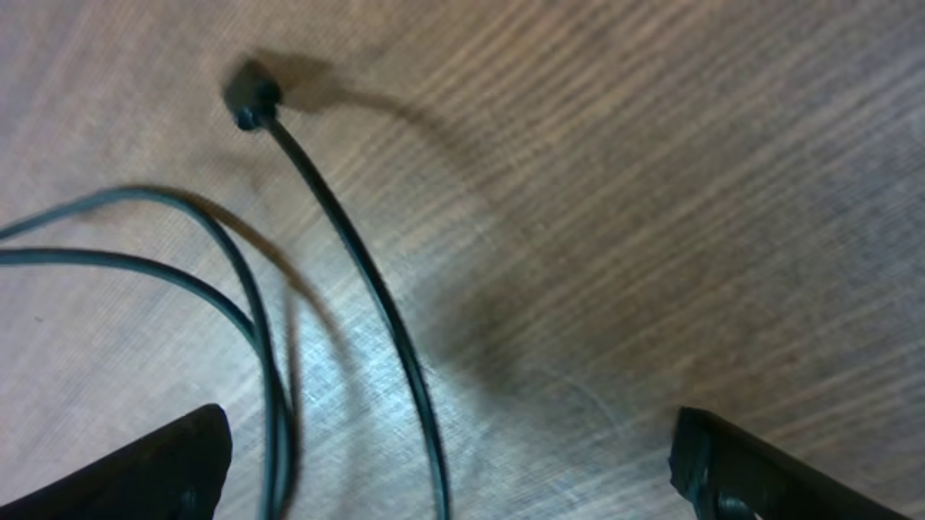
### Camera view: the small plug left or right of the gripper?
Left

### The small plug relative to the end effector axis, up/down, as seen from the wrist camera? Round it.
Up 6 cm

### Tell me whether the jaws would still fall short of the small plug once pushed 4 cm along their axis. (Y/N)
Y

